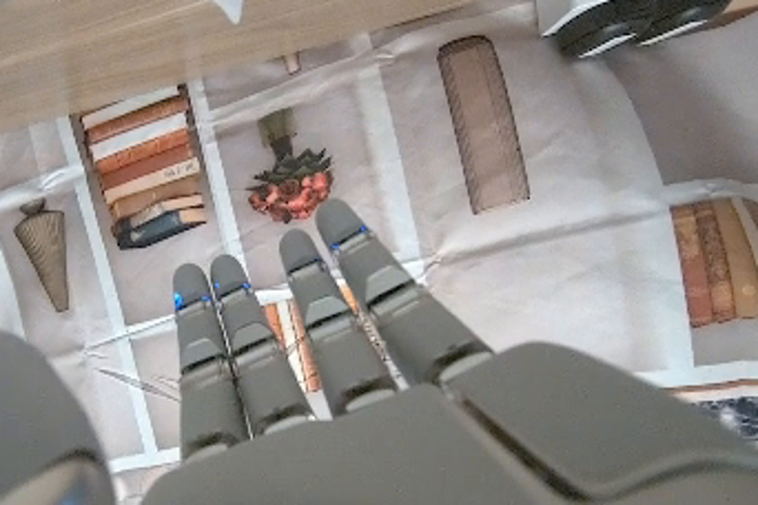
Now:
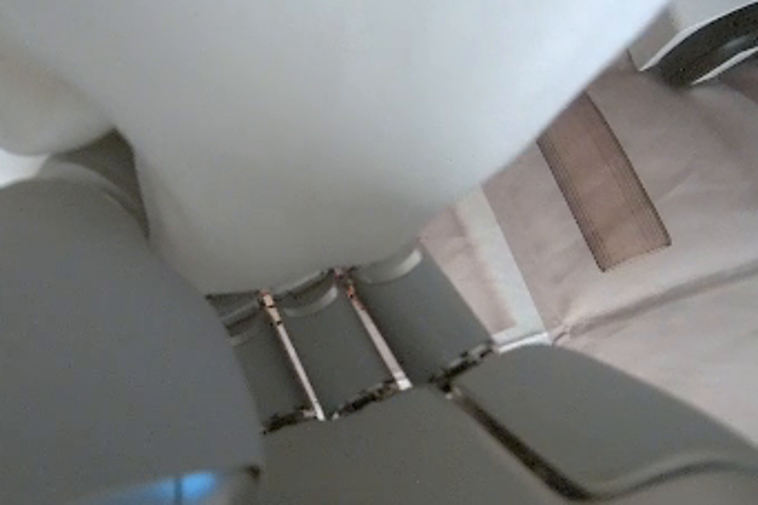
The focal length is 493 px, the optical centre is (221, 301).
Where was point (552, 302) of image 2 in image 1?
[431, 234]
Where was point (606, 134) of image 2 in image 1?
[501, 91]
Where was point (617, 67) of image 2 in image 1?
[524, 30]
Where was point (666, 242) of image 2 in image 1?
[525, 196]
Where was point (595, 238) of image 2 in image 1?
[474, 183]
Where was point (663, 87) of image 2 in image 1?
[556, 55]
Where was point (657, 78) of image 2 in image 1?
[553, 46]
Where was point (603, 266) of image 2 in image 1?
[476, 210]
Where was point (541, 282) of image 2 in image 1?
[425, 216]
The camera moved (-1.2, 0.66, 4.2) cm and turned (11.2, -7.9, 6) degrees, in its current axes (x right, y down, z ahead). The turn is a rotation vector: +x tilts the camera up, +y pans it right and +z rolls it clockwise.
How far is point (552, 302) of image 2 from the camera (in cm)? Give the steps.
In image 1: (431, 234)
Lens distortion: small
With the camera's turn undone = (431, 234) rotated by (-11.2, 7.9, -6) degrees = (510, 303)
Shift in x = 510 − 552 = -42 px
Pixels from centre = 510 − 221 = 289 px
Depth = (focal length × move right − pixels from centre × move ahead) ÷ shift = (493 × (-1.2) − 289 × 4.2) ÷ (-42) = (-591.6 − 1213.8) ÷ (-42) = -1805.4 ÷ (-42) = 43.0 cm
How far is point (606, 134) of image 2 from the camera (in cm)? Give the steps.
In image 1: (501, 91)
Lens distortion: small, but non-square pixels can throw off triangulation
Depth ≈ 43.0 cm
